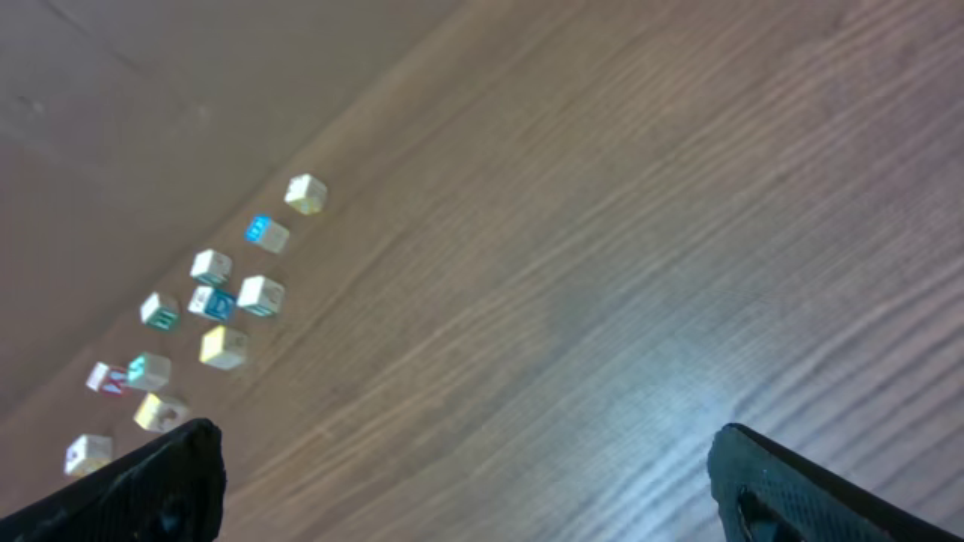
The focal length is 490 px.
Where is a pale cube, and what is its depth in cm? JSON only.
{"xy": [161, 413], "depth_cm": 50.1}
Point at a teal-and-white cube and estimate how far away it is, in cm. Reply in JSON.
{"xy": [158, 309], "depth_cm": 58.2}
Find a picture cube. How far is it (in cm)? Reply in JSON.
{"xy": [92, 449], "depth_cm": 53.7}
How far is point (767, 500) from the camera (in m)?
0.08
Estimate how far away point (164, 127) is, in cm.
55.4
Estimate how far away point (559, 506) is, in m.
0.29
